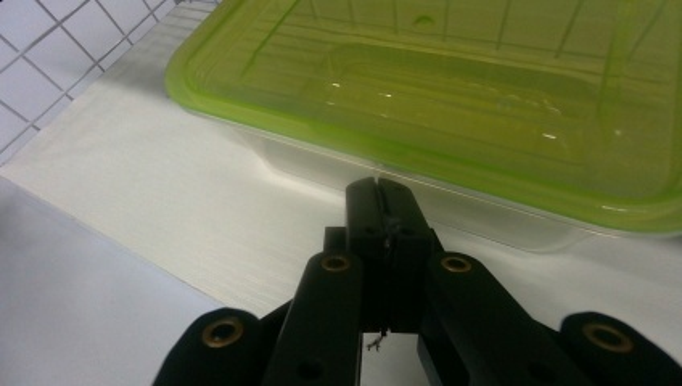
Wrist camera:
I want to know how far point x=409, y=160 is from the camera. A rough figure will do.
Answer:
8 centimeters
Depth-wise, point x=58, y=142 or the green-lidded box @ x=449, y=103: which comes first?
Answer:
the green-lidded box @ x=449, y=103
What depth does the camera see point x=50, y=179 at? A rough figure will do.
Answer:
17 centimeters
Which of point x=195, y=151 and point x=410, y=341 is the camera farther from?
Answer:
point x=195, y=151
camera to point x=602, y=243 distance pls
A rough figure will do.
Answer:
11 centimeters
